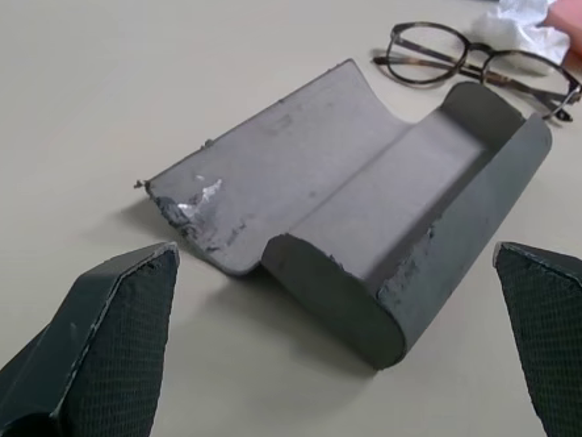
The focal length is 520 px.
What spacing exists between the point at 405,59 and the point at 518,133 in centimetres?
14.1

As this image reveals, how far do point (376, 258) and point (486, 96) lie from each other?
121mm

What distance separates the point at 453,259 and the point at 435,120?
103 mm

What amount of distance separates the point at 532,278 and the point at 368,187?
0.13m

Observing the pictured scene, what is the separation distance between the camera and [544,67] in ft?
1.16

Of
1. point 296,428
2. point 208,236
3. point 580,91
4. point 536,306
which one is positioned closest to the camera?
point 536,306

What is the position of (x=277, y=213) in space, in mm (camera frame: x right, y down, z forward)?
(-6, -2, 221)

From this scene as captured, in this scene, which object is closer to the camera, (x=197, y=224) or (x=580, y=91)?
(x=197, y=224)

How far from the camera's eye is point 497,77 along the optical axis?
338 mm

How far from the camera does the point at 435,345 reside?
0.18m

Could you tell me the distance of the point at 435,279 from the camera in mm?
169

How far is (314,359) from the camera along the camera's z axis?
169 mm

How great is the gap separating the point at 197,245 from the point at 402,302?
0.09m

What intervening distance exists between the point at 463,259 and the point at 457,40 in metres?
0.26

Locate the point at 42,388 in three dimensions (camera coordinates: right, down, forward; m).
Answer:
(-0.028, 0.019, 0.058)

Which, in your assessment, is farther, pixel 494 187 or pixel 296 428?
pixel 494 187

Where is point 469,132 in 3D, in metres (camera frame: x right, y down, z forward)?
(0.089, -0.043, 0.259)

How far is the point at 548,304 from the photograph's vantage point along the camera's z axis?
83 millimetres

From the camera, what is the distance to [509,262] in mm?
97

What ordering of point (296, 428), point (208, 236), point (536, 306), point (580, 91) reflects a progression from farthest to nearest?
1. point (580, 91)
2. point (208, 236)
3. point (296, 428)
4. point (536, 306)

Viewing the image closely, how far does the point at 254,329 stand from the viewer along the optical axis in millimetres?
176

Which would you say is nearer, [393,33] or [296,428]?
[296,428]

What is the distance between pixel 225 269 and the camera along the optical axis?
194 millimetres
